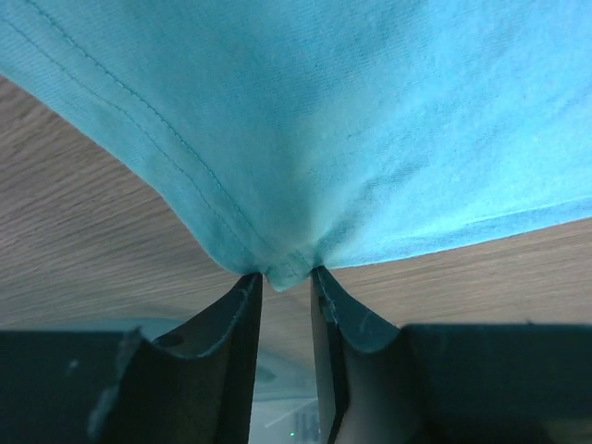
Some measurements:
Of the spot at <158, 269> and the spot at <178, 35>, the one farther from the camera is the spot at <158, 269>.
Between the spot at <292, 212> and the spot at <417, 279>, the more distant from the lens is the spot at <417, 279>.
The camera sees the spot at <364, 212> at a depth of 113 mm.
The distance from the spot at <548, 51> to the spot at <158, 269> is 145 mm.
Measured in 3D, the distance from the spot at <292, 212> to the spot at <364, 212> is 22 mm.
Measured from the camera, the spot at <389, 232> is 122 mm away.
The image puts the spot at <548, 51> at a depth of 69 mm.
